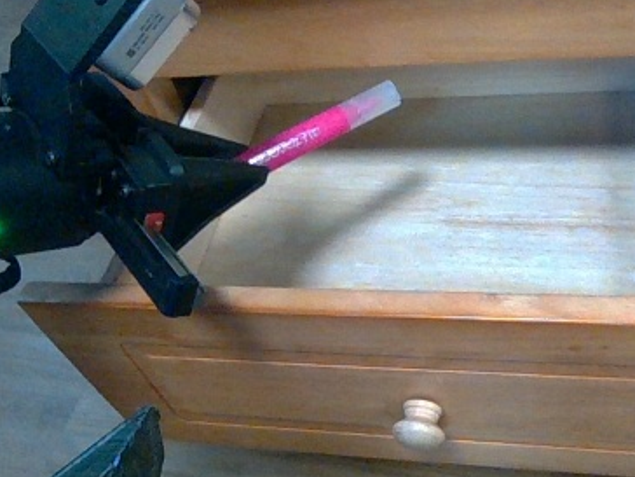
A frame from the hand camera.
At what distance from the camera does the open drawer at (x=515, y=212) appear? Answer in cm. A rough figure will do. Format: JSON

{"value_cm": 44}

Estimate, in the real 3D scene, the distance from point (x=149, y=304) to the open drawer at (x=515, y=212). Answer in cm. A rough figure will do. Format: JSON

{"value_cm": 24}

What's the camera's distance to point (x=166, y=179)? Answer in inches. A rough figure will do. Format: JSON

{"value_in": 11}

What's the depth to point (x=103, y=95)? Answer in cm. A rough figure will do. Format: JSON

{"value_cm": 27}

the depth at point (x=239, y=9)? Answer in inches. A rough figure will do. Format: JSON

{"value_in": 15}

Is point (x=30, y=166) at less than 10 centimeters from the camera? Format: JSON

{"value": false}

